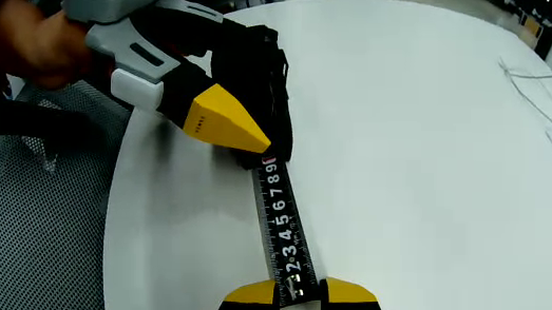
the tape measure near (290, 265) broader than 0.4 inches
yes
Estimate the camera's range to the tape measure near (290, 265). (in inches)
4.3 inches
